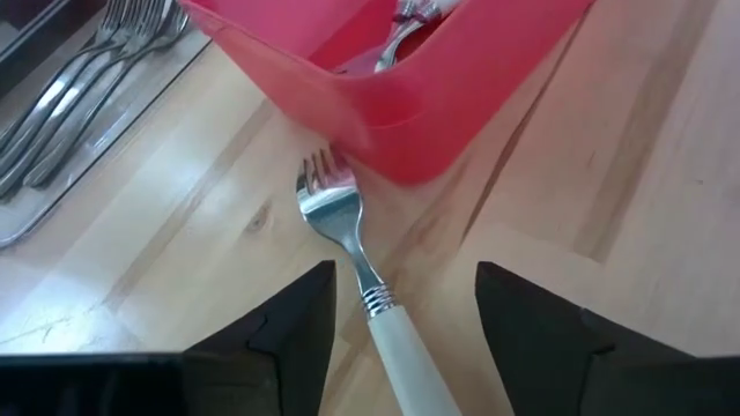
Forward distance along the gripper's pointing direction, fingertips to the silver fork at [54, 160] (metres)?
Still 0.126 m.

Are my fingertips within 0.07 m of the white handle at [424, 399]?
yes

Tell me whether the red bin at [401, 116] is above or below the gripper axis in the wrist view, and how far. Use metres.
Go 0.045 m up.

how much to nudge the hand left or right for the silver fork at [54, 160]
Use metres.
I'd say 0.205 m to the left.

What left-right shift would put the TCP in line with the red bin (metres)?
0.002 m to the left, approximately.

